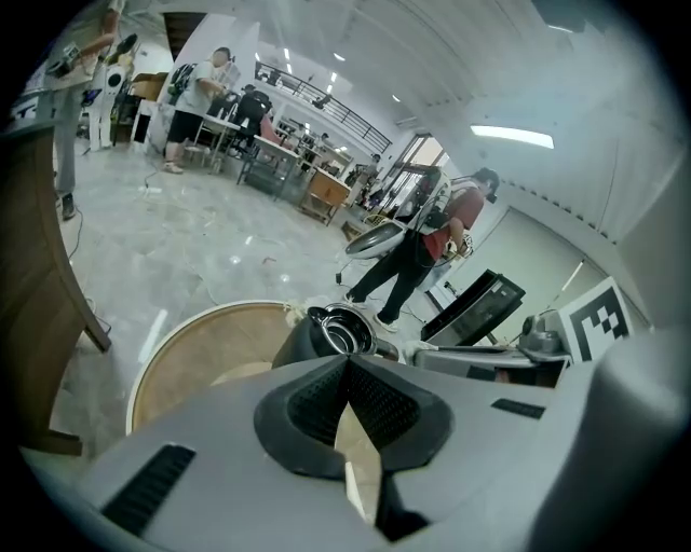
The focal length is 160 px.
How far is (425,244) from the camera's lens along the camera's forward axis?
1004 mm

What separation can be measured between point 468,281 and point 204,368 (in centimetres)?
367.5

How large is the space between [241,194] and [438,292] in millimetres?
3807

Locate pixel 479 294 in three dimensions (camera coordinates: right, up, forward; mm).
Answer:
(1171, -182, 1178)

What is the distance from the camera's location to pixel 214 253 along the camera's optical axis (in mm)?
922

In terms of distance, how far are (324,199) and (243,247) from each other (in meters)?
1.703

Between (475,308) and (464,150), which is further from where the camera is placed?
(464,150)

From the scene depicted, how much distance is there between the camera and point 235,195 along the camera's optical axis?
5.487ft

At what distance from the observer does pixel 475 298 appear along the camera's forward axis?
1.201m

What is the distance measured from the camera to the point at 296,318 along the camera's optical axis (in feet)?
1.271

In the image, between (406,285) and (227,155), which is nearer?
(406,285)

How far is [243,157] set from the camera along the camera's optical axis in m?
2.082

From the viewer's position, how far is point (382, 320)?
140.5cm

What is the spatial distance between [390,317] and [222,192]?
2.307 meters

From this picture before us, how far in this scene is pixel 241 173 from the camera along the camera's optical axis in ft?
6.206

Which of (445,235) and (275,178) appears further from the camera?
(275,178)

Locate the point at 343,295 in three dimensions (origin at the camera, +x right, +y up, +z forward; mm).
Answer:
(-14, -197, 1454)

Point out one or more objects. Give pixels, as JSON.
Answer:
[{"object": "teapot", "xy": [329, 334]}]
